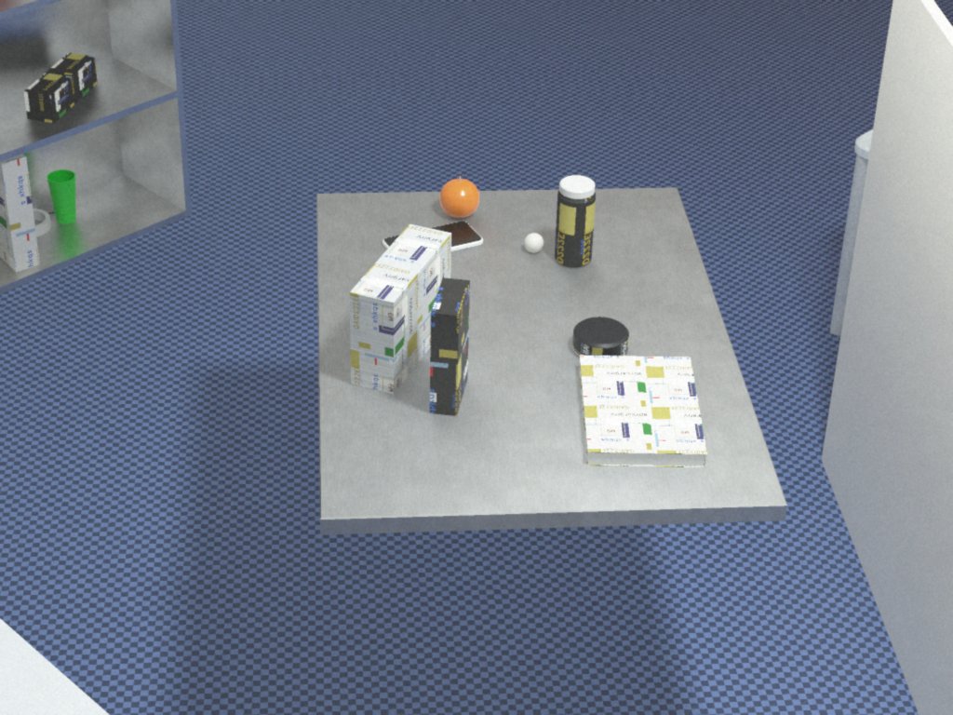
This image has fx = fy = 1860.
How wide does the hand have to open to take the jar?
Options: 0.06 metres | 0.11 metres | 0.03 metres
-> 0.06 metres
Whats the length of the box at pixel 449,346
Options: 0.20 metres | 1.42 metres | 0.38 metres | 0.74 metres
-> 0.20 metres
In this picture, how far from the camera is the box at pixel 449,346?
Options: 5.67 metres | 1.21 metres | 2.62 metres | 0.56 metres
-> 2.62 metres
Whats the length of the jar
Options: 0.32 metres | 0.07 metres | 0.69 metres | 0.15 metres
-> 0.15 metres
